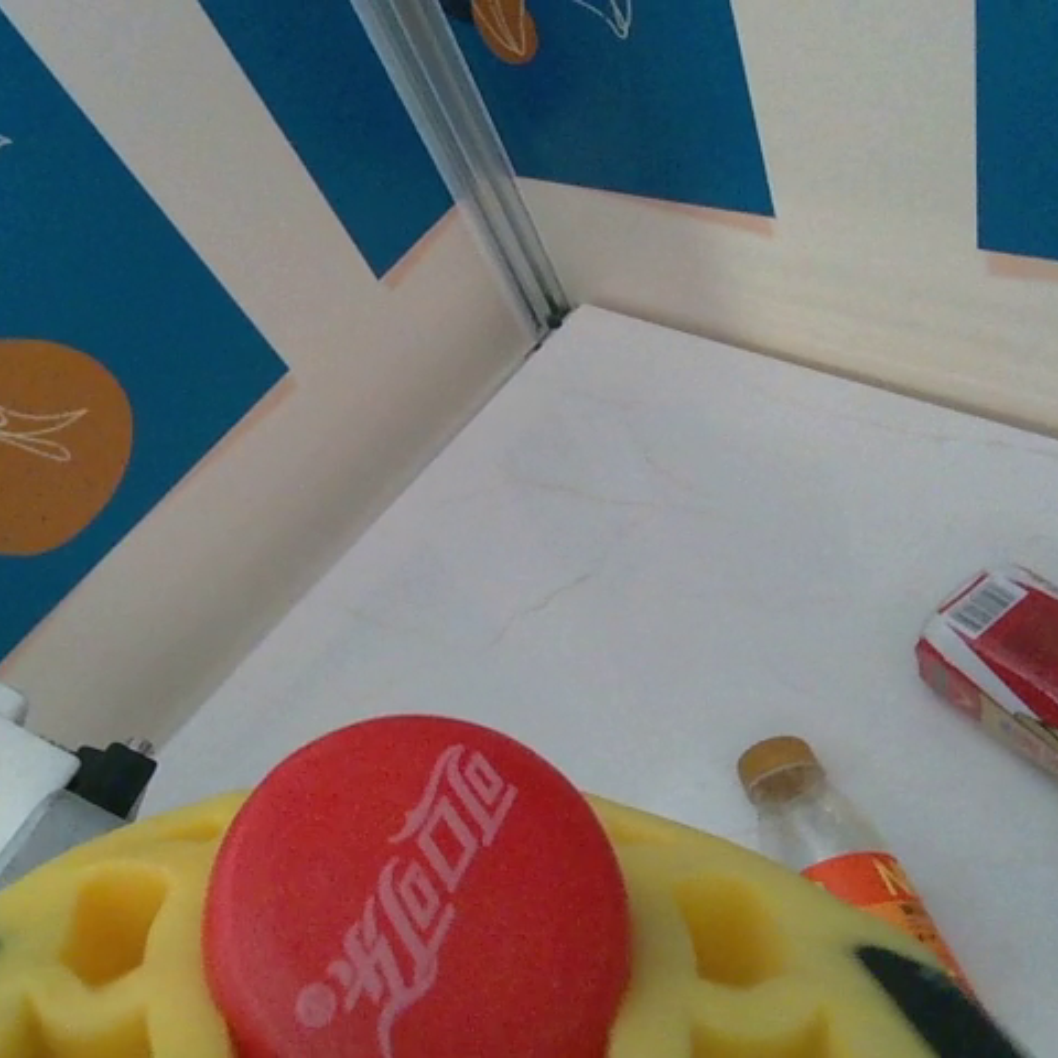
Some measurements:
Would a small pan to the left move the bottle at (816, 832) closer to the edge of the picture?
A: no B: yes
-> B
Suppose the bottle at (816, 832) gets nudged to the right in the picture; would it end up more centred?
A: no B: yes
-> A
